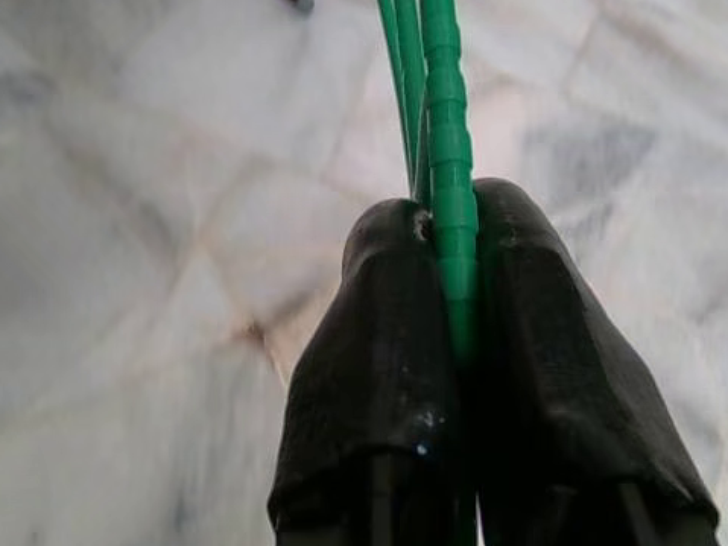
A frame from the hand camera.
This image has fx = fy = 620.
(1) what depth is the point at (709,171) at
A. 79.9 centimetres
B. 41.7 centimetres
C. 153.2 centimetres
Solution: A
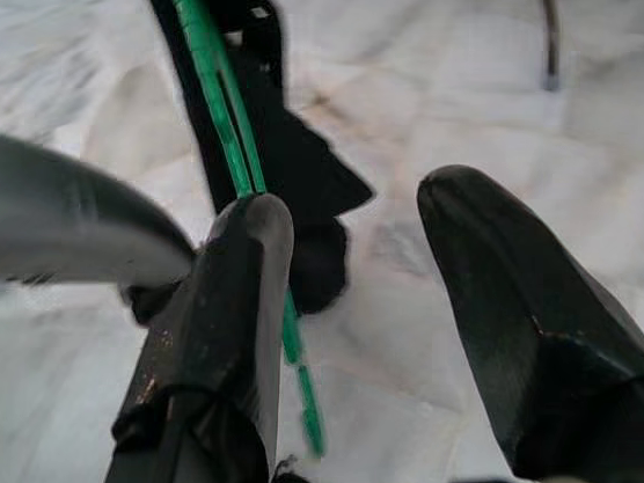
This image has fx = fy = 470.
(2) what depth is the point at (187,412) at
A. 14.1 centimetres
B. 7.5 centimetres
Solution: B
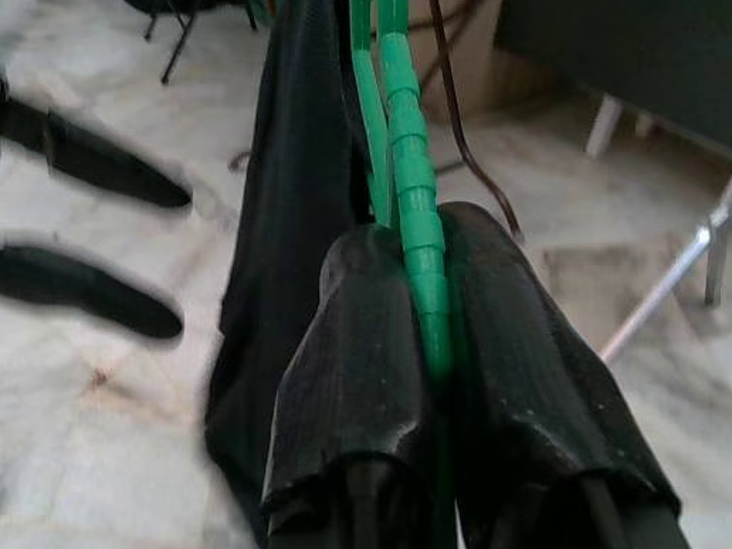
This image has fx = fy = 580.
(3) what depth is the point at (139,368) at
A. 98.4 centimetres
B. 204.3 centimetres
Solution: A
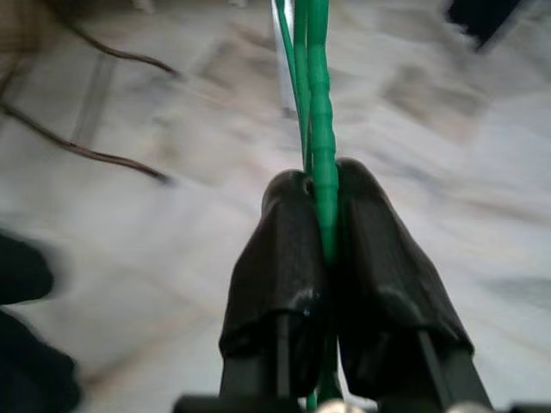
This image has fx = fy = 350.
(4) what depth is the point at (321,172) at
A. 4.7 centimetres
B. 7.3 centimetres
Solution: B
